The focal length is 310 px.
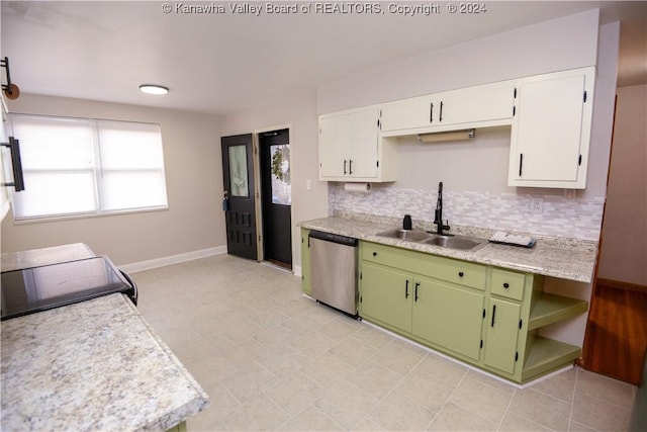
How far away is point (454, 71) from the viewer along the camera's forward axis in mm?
2492

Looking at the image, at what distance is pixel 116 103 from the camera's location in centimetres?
423

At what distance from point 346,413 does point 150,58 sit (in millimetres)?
3100

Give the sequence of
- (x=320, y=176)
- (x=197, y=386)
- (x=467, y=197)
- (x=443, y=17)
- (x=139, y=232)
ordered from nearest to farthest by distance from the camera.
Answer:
(x=197, y=386)
(x=443, y=17)
(x=467, y=197)
(x=320, y=176)
(x=139, y=232)

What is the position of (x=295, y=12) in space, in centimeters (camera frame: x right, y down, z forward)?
(-17, -128, 192)

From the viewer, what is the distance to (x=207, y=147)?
205 inches

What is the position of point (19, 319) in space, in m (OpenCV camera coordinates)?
(-1.16, 0.40, 1.17)

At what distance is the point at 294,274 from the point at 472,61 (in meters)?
3.24

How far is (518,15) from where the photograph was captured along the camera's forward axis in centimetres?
201

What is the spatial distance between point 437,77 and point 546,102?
33.6 inches

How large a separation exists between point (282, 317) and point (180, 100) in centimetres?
318

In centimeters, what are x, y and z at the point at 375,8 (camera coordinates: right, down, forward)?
(33, -129, 191)

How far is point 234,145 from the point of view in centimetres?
503

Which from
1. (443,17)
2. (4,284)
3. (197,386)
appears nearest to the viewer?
(197,386)

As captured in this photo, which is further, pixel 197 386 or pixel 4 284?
pixel 4 284

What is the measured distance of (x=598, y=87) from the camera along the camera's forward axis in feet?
6.82

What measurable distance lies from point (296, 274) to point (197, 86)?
267 centimetres

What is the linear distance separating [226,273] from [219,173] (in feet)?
6.18

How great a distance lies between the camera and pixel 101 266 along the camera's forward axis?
1.79m

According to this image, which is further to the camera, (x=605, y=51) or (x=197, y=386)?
(x=605, y=51)

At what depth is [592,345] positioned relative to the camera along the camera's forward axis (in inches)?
100

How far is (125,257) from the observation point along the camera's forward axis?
4.46 m

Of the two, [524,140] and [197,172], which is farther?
[197,172]
